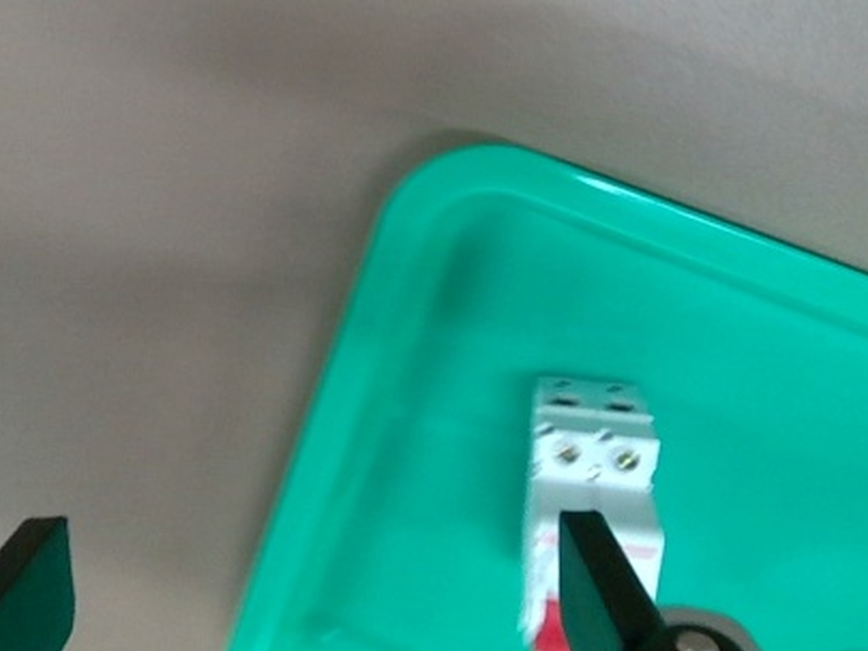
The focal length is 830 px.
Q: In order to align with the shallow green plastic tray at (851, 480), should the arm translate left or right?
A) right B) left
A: A) right
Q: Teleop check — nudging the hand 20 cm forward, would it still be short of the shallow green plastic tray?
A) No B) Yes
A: A) No
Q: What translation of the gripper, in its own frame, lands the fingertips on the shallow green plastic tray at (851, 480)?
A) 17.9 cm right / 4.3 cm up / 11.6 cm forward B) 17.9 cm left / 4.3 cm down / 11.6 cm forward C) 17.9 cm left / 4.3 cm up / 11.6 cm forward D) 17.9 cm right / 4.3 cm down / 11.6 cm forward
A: D) 17.9 cm right / 4.3 cm down / 11.6 cm forward
